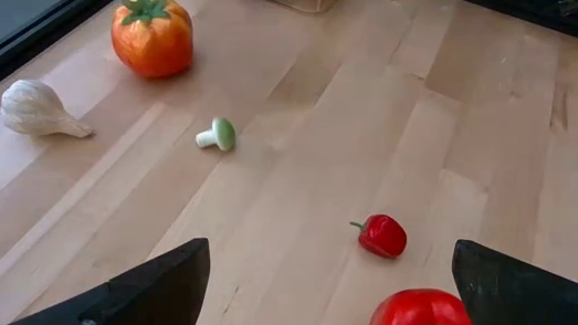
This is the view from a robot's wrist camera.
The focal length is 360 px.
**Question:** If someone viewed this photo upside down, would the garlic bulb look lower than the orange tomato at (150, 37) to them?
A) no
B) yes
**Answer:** A)

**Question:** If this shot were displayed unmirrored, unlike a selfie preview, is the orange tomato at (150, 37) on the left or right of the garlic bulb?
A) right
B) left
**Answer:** A)

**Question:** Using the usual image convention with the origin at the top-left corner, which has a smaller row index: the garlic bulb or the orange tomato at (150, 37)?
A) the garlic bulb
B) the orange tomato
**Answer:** B)

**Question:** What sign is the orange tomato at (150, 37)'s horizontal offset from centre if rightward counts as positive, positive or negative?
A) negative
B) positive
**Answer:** A)

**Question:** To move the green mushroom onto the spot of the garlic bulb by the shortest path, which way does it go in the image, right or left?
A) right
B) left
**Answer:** B)

